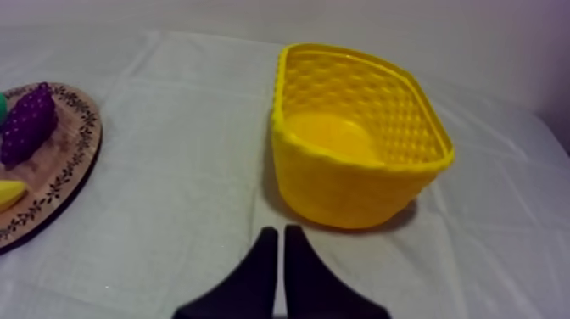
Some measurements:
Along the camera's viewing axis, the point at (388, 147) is 417 mm out.
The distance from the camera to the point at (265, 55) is 573 mm.
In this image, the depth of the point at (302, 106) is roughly 451 mm.
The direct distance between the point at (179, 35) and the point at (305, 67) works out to 316 mm.
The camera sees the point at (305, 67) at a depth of 414 mm.
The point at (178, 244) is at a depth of 286 mm.
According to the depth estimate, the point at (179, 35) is 581 mm from the camera.
